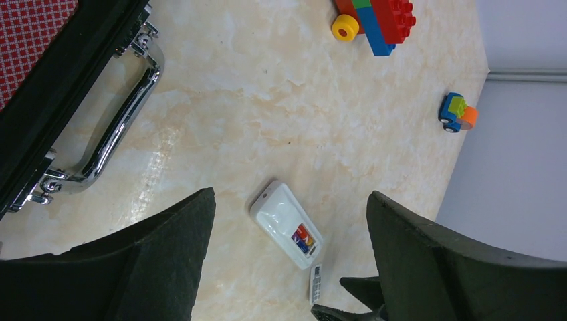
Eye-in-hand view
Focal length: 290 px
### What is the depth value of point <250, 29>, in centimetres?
24.6 centimetres

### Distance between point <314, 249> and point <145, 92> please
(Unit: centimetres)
25.9 centimetres

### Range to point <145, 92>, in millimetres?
191 millimetres

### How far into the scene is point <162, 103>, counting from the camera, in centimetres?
21.0 centimetres

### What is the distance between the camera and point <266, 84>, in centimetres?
27.2 centimetres

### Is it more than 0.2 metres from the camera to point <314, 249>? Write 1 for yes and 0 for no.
1

